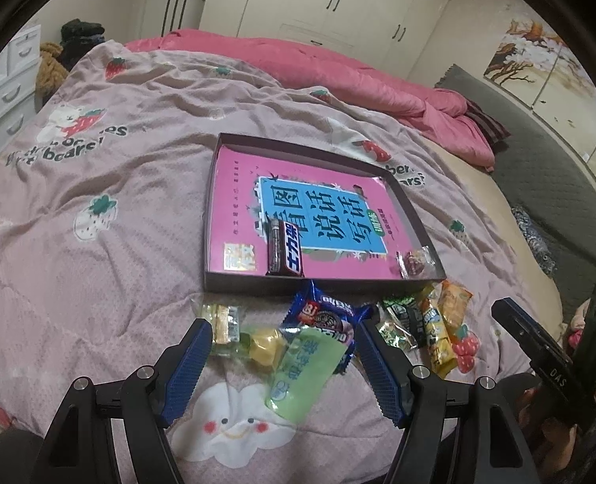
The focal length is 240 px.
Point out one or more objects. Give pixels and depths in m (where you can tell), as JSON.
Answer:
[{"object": "pink strawberry-print blanket", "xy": [93, 194], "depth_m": 0.214}, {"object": "chocolate bar", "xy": [285, 247], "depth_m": 0.235}, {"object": "green pouch", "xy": [303, 374], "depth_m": 0.180}, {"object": "blue cookie pack", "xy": [323, 316], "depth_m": 0.196}, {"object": "shallow dark box", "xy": [412, 209], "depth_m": 0.368}, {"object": "clear-wrapped sweet", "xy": [414, 261]}]

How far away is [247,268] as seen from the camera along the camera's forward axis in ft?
0.75

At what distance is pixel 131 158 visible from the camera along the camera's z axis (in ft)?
0.79

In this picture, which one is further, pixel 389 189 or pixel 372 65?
pixel 372 65

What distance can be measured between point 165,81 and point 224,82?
0.438 ft

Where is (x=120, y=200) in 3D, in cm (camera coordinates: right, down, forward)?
(-20.3, -5.2, 22.6)

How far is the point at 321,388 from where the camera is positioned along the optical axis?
182 millimetres

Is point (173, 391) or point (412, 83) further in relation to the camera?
point (412, 83)

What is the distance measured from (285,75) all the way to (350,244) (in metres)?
0.57

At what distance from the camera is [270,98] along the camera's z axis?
1.625 ft

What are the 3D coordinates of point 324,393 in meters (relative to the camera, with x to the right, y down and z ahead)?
(0.025, 0.130, 0.181)

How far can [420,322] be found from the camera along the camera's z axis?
0.24 m

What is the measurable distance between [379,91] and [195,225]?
865 millimetres

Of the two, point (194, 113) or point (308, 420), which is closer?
point (308, 420)

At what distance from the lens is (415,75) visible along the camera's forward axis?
2.23m

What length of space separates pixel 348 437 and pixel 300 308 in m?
0.13

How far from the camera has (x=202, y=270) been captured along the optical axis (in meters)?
0.21

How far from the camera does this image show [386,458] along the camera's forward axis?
15.6 cm
